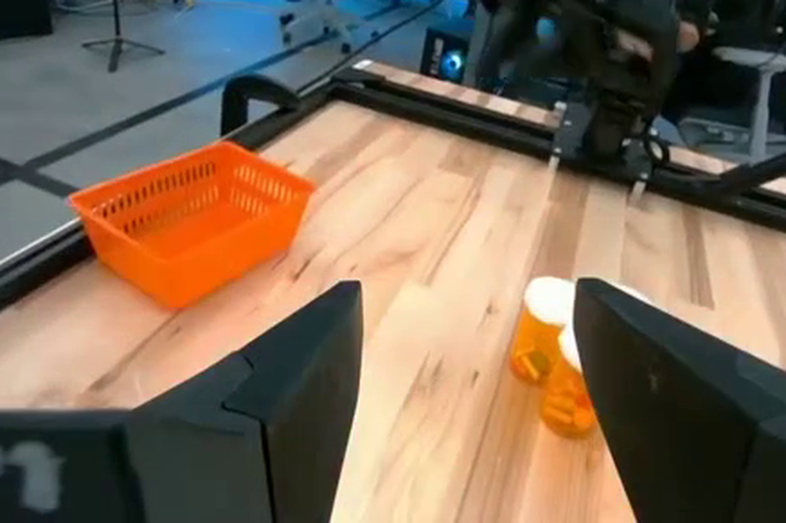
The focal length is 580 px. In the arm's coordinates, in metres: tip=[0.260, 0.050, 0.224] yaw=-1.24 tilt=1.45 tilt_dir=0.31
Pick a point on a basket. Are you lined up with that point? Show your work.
Basket: pixel (191, 218)
Spot straight below the gripper: below the image
Gap right in the image ≈ -0.174 m
Gap up in the image ≈ 0.349 m
Image right, in the arm's axes = (cos(yaw), sin(yaw)) = (cos(-1.24), sin(-1.24)) = (0.325, -0.946)
Image up, in the arm's axes = (-sin(yaw), cos(yaw)) = (0.946, 0.325)
Move = gap right * image right + gap up * image up = -0.174 * (0.325, -0.946) + 0.349 * (0.946, 0.325) = (0.274, 0.278) m
Target = tip + move = (0.260, 0.050) + (0.274, 0.278) = (0.534, 0.328) m
Length of the move = sqrt(0.274^2 + 0.278^2) = 0.390 m
Lined up (within 0.02 m)? 0.390 >= 0.02, so no
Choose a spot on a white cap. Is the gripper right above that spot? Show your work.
White cap: pixel (551, 292)
Spot straight below the gripper: below the image
Gap right in the image ≈ 0.106 m
Gap up in the image ≈ 0.236 m
Image right, in the arm's axes = (cos(yaw), sin(yaw)) = (cos(-1.24), sin(-1.24)) = (0.325, -0.946)
Image up, in the arm's axes = (-sin(yaw), cos(yaw)) = (0.946, 0.325)
Move = gap right * image right + gap up * image up = 0.106 * (0.325, -0.946) + 0.236 * (0.946, 0.325) = (0.258, -0.024) m
Target = tip + move = (0.260, 0.050) + (0.258, -0.024) = (0.518, 0.026) m
Length of the move = sqrt(0.258^2 + (-0.024)^2) = 0.259 m
Lined up (within 0.02 m)? 0.259 >= 0.02, so no
